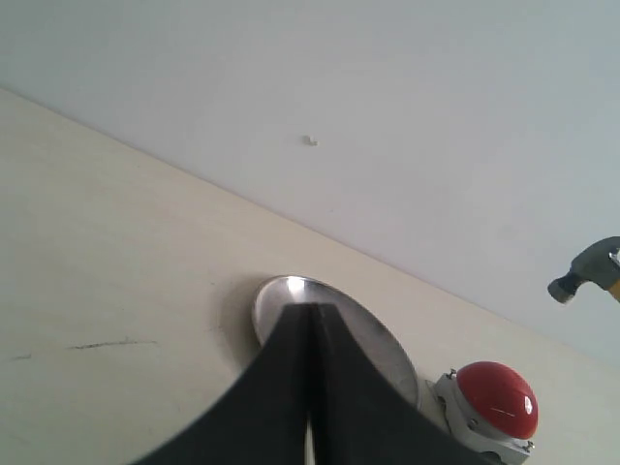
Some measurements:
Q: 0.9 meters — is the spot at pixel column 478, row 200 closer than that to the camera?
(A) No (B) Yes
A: (B)
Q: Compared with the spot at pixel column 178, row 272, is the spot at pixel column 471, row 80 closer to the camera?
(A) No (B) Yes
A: (A)
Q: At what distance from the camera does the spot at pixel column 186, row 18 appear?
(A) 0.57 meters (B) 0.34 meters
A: (A)
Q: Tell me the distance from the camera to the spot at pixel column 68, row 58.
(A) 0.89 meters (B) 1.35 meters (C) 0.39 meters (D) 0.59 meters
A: (D)
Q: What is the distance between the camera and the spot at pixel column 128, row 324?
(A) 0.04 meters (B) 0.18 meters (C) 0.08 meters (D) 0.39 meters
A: (D)
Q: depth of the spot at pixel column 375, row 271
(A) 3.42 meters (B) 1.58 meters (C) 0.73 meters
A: (C)
